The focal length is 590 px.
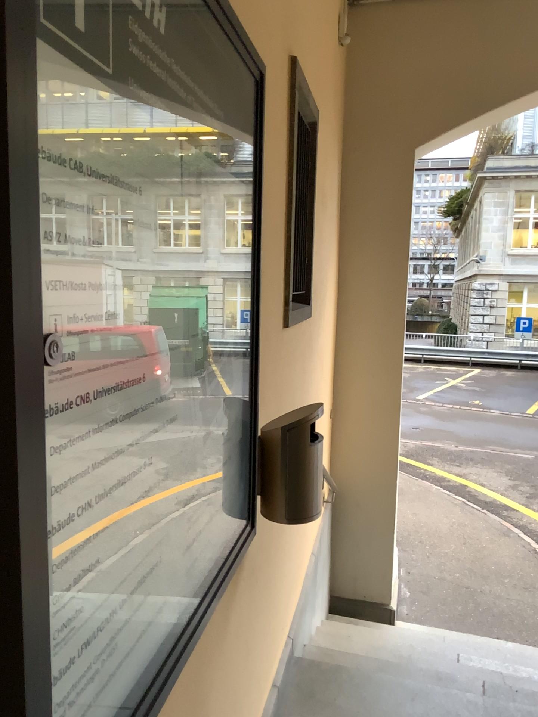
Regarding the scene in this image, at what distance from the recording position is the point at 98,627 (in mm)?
724

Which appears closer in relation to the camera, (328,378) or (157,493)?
(157,493)

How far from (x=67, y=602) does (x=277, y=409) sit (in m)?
1.43

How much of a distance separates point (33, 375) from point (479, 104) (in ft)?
12.6

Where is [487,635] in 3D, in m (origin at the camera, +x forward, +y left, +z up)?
(4.11, -1.53, -1.98)

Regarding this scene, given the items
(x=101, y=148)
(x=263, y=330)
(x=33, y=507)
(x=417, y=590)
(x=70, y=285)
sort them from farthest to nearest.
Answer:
(x=417, y=590)
(x=263, y=330)
(x=101, y=148)
(x=70, y=285)
(x=33, y=507)

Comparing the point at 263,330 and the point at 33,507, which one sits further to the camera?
the point at 263,330

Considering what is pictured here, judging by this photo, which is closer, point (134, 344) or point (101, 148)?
point (101, 148)

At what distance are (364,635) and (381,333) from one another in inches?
73.3

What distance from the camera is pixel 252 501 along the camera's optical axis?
1.57m

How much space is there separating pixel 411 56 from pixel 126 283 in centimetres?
366

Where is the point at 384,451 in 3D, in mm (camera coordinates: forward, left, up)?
(4109, -805, -696)

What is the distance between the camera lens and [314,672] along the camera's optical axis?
2.38 m

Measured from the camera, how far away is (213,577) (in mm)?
1177

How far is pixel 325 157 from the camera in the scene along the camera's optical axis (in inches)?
114

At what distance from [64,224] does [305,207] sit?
222 cm

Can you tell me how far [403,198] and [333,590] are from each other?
2.74 metres

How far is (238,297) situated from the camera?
133cm

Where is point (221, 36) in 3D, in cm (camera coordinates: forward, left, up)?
(111, 9, 59)

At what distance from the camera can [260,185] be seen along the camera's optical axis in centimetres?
177

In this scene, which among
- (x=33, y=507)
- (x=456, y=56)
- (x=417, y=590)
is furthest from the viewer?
(x=417, y=590)

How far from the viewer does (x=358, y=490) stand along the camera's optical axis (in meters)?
4.14

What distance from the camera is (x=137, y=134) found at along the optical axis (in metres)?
0.79
